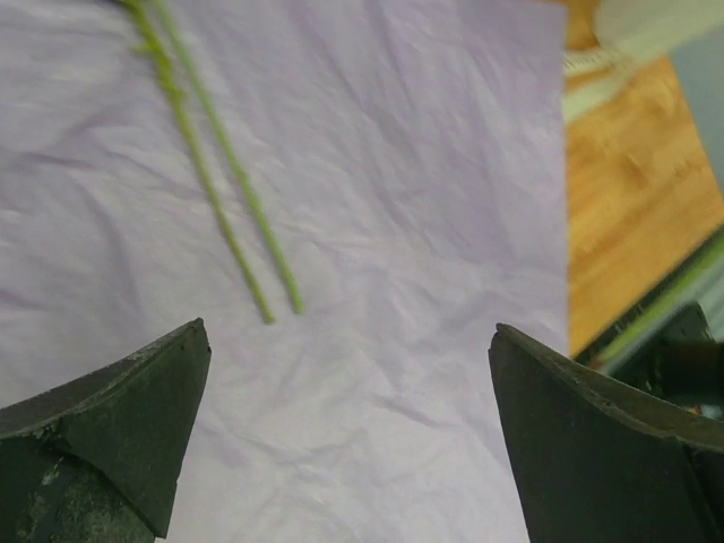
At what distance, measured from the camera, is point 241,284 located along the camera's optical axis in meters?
0.296

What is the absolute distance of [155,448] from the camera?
107mm

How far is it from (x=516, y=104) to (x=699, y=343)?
0.931ft

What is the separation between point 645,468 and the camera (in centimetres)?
7.2

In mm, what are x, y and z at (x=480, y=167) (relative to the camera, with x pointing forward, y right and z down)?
(407, 98, -86)

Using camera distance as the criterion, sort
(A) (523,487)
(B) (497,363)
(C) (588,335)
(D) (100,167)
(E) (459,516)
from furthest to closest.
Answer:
(C) (588,335) > (E) (459,516) > (D) (100,167) > (B) (497,363) > (A) (523,487)

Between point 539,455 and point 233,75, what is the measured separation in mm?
284

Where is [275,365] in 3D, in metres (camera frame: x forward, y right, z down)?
(0.299, -0.053, 0.058)

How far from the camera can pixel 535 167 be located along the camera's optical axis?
0.436 meters

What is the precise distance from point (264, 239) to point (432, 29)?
235 mm

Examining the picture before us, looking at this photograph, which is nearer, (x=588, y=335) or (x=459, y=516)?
(x=459, y=516)

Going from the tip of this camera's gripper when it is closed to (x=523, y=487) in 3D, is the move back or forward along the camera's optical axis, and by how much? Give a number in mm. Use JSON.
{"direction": "back", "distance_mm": 27}

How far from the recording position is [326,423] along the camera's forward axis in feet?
1.015

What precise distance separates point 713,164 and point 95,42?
2.381ft

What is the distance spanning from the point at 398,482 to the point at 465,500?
57mm

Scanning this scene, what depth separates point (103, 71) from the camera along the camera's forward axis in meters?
0.272

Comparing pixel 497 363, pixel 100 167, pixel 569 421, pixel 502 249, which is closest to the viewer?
pixel 569 421

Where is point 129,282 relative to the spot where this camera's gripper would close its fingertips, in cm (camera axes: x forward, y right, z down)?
(11.0, -12.1, -1.3)

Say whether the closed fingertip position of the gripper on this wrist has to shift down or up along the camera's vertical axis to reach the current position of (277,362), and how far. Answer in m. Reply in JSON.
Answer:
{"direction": "down", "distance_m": 0.037}

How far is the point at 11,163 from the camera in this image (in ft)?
0.783

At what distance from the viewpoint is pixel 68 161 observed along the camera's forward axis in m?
0.252

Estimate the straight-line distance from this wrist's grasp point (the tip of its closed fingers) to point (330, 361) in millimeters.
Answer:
174

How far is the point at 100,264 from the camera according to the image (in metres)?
0.249

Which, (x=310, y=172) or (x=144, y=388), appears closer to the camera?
(x=144, y=388)

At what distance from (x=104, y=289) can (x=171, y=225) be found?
51 mm

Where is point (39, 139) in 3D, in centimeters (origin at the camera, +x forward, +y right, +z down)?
(24.9, -16.8, -6.9)

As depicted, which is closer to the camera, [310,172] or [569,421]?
[569,421]
